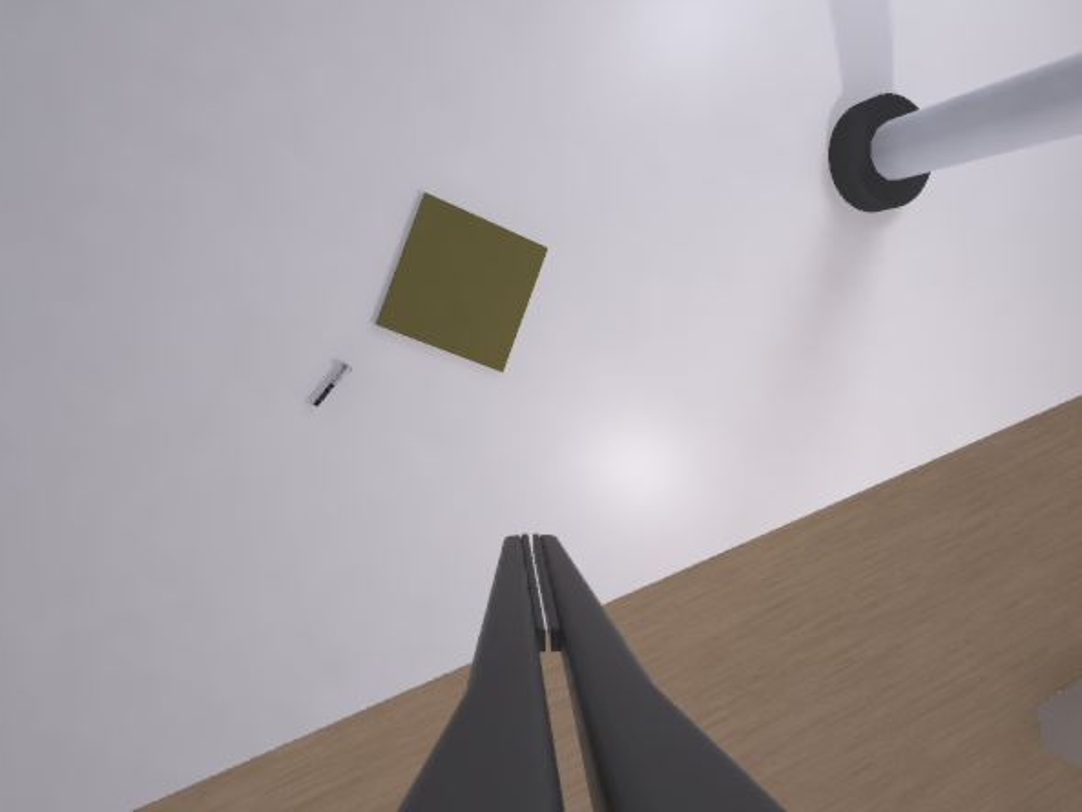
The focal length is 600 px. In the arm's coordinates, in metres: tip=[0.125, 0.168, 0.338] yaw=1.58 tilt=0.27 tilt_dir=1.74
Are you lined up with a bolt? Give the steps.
Bolt: at (332, 384)
Going straight down, the gripper lands at: (397, 405)
Gap right in the image ≈ -0.042 m
Gap up in the image ≈ 0.016 m
Image right, in the arm's axes = (cos(yaw), sin(yaw)) = (cos(1.58), sin(1.58)) = (-0.009, 1.000)
Image up, in the arm's axes = (-sin(yaw), cos(yaw)) = (-1.000, -0.009)
Move = gap right × image right + gap up × image up = -0.042 × (-0.009, 1.000) + 0.016 × (-1.000, -0.009) = (-0.016, -0.042) m
Target = tip + move = (0.125, 0.168) + (-0.016, -0.042) = (0.109, 0.126) m
Distance to move = √((-0.016)² + (-0.042)²) = 0.045 m
Lined up (within 0.02 m)? 0.045 ≥ 0.02, so no
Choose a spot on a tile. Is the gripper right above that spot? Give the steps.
Tile: at (462, 283)
Going straight down, the gripper lands at: (397, 405)
Gap right in the image ≈ 0.045 m
Gap up in the image ≈ 0.082 m
Image right, in the arm's axes = (cos(yaw), sin(yaw)) = (cos(1.58), sin(1.58)) = (-0.009, 1.000)
Image up, in the arm's axes = (-sin(yaw), cos(yaw)) = (-1.000, -0.009)
Move = gap right × image right + gap up × image up = 0.045 × (-0.009, 1.000) + 0.082 × (-1.000, -0.009) = (-0.082, 0.044) m
Target = tip + move = (0.125, 0.168) + (-0.082, 0.044) = (0.043, 0.212) m
Distance to move = √((-0.082)² + 0.044²) = 0.093 m
Lined up (within 0.02 m)? 0.093 ≥ 0.02, so no
